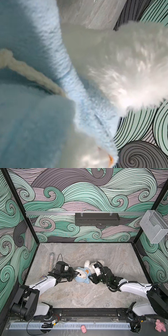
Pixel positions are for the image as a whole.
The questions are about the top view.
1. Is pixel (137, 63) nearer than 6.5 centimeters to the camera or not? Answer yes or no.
no
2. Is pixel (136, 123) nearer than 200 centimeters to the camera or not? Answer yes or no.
yes
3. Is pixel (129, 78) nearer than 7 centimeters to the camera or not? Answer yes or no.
no
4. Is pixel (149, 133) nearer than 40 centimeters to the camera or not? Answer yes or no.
no
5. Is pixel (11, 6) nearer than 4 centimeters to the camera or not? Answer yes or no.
no
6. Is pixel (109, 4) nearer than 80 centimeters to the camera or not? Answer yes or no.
yes
